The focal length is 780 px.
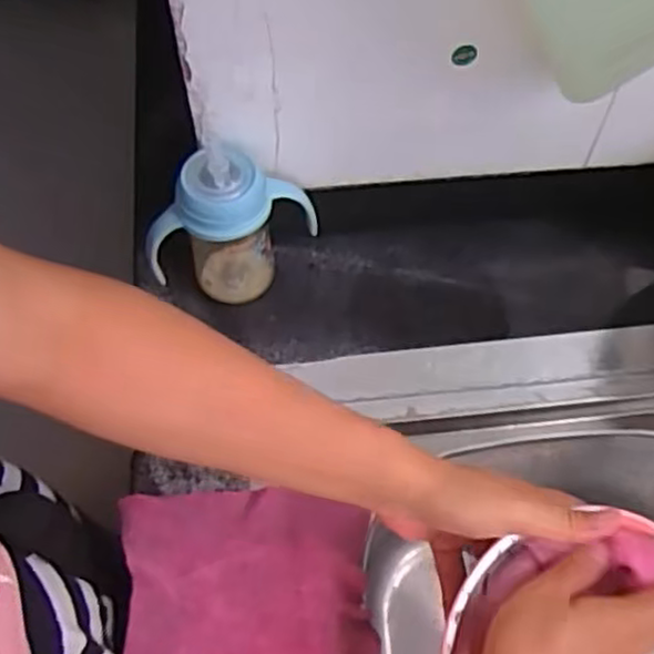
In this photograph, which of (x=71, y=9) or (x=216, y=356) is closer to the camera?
(x=216, y=356)

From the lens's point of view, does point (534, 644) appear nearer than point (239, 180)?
Yes

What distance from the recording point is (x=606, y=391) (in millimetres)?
588

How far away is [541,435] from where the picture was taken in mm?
590

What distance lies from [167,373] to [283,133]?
0.222 metres

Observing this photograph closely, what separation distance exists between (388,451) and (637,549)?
0.506ft

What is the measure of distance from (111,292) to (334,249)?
26.9cm

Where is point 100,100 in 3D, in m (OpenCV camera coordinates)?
(-0.503, -0.503, 1.743)

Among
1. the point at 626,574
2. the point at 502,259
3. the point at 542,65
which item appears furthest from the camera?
the point at 502,259

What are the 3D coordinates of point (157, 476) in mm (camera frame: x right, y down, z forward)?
(-120, 106, 554)

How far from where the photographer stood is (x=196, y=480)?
554 millimetres

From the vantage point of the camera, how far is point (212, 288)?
0.605 meters

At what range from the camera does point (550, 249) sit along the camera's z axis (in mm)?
654

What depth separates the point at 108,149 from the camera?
179.9 cm

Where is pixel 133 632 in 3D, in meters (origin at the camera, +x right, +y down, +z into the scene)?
(-0.123, 0.194, 0.497)

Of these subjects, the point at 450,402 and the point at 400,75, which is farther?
the point at 450,402

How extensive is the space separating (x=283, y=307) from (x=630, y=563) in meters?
0.317

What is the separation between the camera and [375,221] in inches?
25.07

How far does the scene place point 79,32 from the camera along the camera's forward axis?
1681 millimetres

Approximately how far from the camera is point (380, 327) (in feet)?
2.031

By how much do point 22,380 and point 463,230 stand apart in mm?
386

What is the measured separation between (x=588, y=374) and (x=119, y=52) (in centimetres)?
140.9

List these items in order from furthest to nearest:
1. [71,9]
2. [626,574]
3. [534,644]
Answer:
[71,9] → [626,574] → [534,644]
